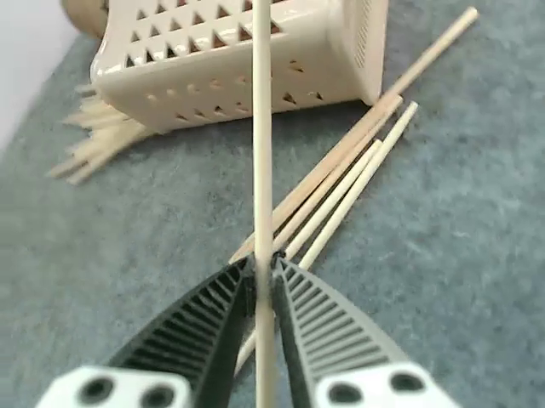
Operator: Tell me how much more distant the point at (66, 65) is than the point at (198, 320).
Robot: 32.0 centimeters
Operator: Give me the range from the camera to the point at (61, 198).
Robot: 34.6 centimeters
Operator: What's the z-distance of the point at (32, 309) from the camera?
Robot: 32.1 centimeters
Operator: what is distance between the point at (522, 211) and the point at (366, 206)
Robot: 6.8 centimeters
Operator: What's the depth of the point at (344, 377) in this frame?
Robot: 7.5 centimeters
Operator: How far does the point at (522, 211) lie from the point of view of this shot?
Robot: 16.5 centimeters
Operator: Camera-to-point at (366, 206) range?
Robot: 20.1 centimeters
